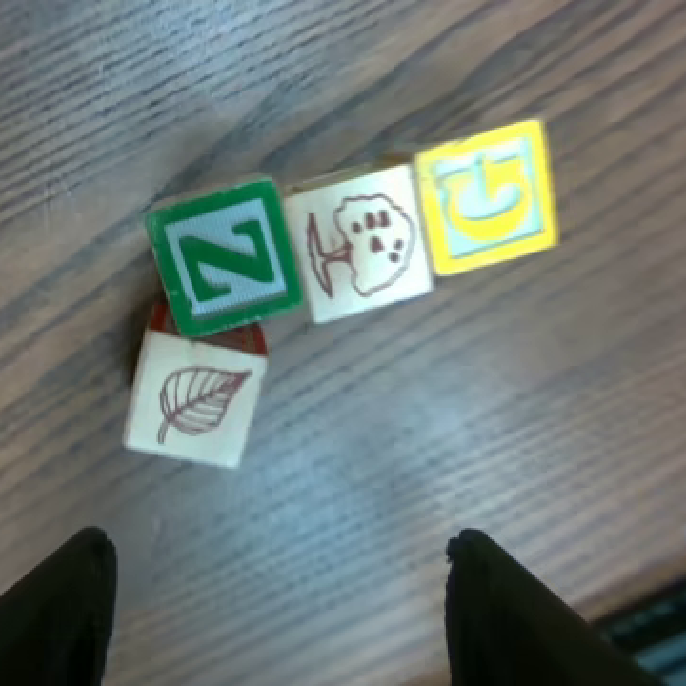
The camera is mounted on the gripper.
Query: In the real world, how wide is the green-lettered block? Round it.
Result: 1 inch
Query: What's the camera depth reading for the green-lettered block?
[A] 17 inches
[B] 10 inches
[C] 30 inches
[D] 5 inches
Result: D
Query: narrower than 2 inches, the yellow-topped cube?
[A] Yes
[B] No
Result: A
